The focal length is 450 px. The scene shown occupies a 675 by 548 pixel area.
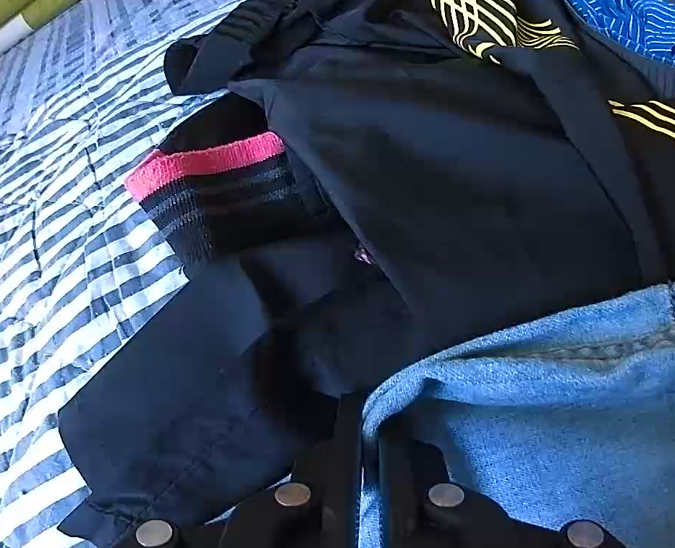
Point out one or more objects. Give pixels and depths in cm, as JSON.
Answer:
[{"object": "pink-banded cuff", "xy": [207, 166], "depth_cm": 16.4}]

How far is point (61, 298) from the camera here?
0.718 feet

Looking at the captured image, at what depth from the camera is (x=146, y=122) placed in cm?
29.8

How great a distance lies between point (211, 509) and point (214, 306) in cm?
6.3

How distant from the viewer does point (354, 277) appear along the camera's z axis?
0.132 m

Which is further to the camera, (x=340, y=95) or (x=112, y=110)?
(x=112, y=110)

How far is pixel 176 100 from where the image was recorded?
306mm

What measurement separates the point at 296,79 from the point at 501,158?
0.102 metres

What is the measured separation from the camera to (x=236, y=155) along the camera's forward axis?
171 mm

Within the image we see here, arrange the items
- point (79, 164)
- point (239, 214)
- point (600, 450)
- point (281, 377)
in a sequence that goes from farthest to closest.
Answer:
1. point (79, 164)
2. point (239, 214)
3. point (281, 377)
4. point (600, 450)

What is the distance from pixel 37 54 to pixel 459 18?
75.6 centimetres

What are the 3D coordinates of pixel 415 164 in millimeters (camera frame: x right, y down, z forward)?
(24, -34, 135)

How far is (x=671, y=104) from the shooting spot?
0.121 metres

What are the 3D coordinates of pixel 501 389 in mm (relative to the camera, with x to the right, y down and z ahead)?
(36, 26, 94)

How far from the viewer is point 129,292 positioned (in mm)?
209

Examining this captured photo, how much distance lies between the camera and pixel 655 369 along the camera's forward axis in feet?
0.278

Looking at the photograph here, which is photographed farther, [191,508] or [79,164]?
[79,164]

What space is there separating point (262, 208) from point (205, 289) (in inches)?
1.46
